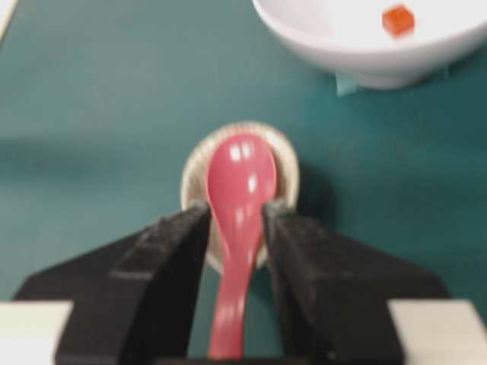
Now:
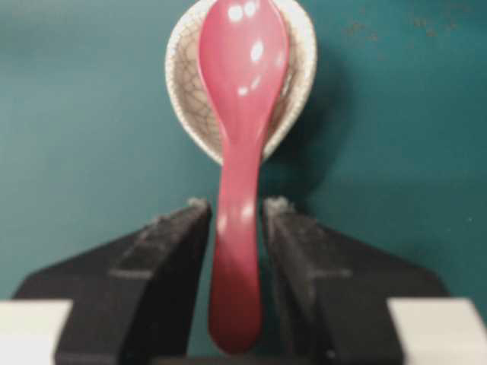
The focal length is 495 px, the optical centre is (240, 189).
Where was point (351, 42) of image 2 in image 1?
[335, 161]
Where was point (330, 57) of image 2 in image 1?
[318, 175]
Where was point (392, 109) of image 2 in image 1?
[368, 221]
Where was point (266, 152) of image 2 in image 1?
[257, 266]
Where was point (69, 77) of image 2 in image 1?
[110, 197]
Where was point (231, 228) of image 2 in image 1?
[223, 335]
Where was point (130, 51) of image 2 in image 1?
[158, 174]
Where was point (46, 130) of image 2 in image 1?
[91, 243]
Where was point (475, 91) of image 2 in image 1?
[439, 203]
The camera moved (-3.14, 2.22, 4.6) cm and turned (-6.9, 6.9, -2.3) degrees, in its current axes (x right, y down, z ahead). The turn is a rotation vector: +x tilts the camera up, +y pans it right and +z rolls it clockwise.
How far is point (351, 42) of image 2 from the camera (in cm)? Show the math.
Same point in image 1: (335, 161)
Lens distortion: small
Without the rotation = (335, 161) rotated by (6.9, -6.9, 2.3) degrees = (277, 104)
Parallax in x = 277 - 351 = -74 px
Pixels from centre = 277 - 240 = 37 px
Depth = (focal length · move right - pixels from centre · move ahead) / parallax = (495 · (-3.14) - 37 · 4.6) / (-74) = (-1554.3 - 170.2) / (-74) = -1724.5 / (-74) = 23.3 cm
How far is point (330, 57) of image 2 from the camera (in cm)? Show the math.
Same point in image 1: (318, 175)
Lens distortion: small
Without the rotation = (318, 175) rotated by (6.9, -6.9, 2.3) degrees = (260, 117)
Parallax in x = 260 - 330 = -70 px
Pixels from centre = 260 - 240 = 20 px
Depth = (focal length · move right - pixels from centre · move ahead) / parallax = (495 · (-3.14) - 20 · 4.6) / (-70) = (-1554.3 - 92) / (-70) = -1646.3 / (-70) = 23.5 cm
